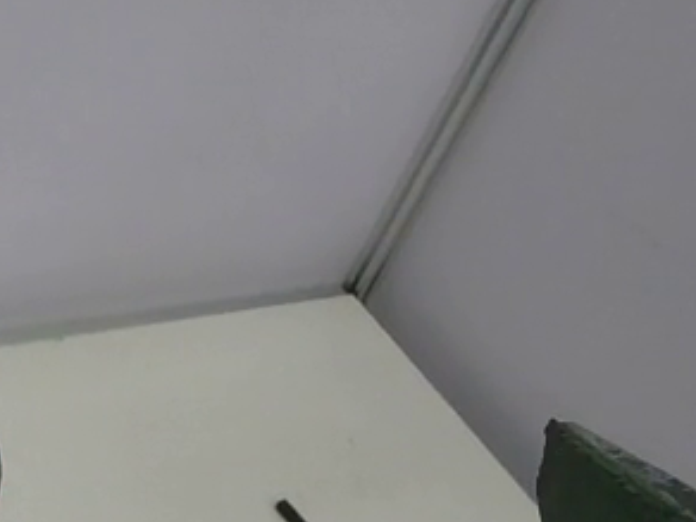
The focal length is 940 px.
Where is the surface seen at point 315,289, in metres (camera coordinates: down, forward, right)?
(0.036, 1.160, -0.041)

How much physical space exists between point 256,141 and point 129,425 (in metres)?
0.305

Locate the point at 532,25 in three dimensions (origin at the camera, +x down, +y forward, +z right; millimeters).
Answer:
(-244, 1010, 190)

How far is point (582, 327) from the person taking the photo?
0.989m

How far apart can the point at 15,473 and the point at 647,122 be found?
66.1 cm

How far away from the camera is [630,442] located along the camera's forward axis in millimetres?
956

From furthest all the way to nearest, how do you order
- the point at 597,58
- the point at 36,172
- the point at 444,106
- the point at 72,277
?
the point at 444,106 > the point at 597,58 > the point at 72,277 > the point at 36,172

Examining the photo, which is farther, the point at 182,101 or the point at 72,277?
the point at 72,277

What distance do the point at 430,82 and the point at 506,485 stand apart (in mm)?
441

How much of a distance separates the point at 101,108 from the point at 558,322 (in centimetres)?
52.1

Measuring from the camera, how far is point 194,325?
3.266 feet

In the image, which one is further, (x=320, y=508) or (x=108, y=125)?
(x=320, y=508)

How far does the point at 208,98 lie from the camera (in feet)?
2.809

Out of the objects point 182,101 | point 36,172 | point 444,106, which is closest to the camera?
point 36,172

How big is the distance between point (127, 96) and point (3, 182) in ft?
0.420

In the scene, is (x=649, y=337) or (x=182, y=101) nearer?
(x=182, y=101)

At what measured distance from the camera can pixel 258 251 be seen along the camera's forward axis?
1.053 metres

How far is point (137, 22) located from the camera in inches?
29.71

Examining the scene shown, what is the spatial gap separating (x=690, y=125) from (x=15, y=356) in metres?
0.660

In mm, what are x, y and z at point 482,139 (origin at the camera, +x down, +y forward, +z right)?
(-133, 1065, 147)

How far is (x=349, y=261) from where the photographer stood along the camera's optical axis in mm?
1178

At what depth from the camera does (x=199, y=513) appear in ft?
2.616

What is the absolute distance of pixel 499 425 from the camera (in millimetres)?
1072
